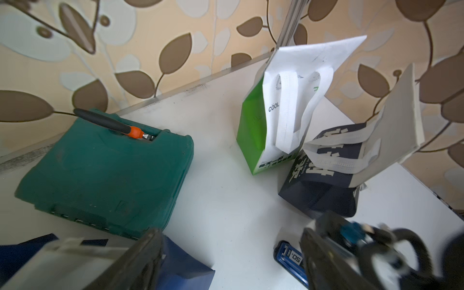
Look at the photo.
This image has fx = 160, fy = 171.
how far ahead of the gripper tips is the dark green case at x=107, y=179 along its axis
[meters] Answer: That'd be 0.163 meters.
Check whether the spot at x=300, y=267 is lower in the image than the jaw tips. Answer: Yes.
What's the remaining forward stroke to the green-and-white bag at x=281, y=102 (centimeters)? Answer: I'd say 15.9 centimeters.
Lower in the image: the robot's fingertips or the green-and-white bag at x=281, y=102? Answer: In the image, the robot's fingertips appear lower than the green-and-white bag at x=281, y=102.
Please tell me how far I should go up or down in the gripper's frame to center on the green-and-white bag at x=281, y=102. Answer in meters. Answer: It's 0.037 meters up in the gripper's frame.
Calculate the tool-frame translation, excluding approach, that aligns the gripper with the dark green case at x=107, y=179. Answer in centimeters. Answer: Shift 21.6 centimeters to the left and 9.0 centimeters down.
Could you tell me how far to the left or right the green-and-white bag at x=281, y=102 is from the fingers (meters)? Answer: 0.068 meters to the right.
